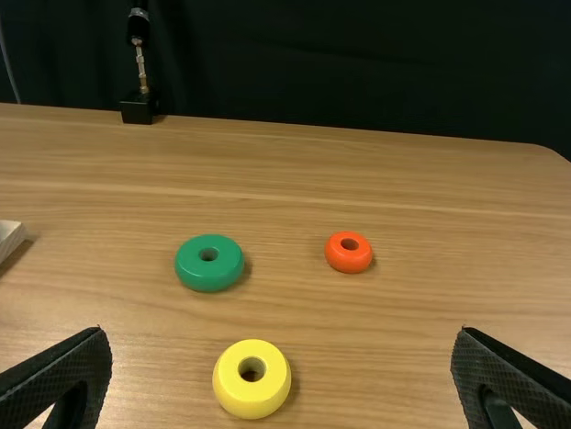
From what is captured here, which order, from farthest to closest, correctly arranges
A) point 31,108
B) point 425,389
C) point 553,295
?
point 31,108
point 553,295
point 425,389

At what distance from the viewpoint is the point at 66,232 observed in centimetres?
34.0

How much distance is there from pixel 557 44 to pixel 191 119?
0.648m

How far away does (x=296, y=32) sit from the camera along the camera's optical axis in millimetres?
631

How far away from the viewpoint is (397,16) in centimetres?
61.2

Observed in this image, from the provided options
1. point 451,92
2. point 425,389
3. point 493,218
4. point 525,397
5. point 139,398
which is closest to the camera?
point 525,397

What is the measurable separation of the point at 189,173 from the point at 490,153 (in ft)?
1.549

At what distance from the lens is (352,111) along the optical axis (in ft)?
2.309

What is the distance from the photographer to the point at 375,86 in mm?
677

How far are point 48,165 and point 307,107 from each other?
456 mm

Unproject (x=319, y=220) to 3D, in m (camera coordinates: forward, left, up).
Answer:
(0.389, -0.037, -0.007)

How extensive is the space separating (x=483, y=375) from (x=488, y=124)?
754 mm

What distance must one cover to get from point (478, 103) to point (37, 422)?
0.782m

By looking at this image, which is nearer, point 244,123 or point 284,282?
point 284,282

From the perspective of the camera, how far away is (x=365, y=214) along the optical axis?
0.407 meters

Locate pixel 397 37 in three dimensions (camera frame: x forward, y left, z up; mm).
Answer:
(629, -197, 313)

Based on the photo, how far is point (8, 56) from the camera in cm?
62.2

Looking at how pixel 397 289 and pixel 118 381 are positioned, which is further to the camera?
pixel 397 289

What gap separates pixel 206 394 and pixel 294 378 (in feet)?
0.193

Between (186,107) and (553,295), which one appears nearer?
(553,295)

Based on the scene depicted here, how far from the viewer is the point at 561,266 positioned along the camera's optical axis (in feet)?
1.181

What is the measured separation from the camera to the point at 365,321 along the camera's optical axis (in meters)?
0.285

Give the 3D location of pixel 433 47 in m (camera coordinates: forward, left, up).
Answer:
(0.635, -0.264, 0.298)
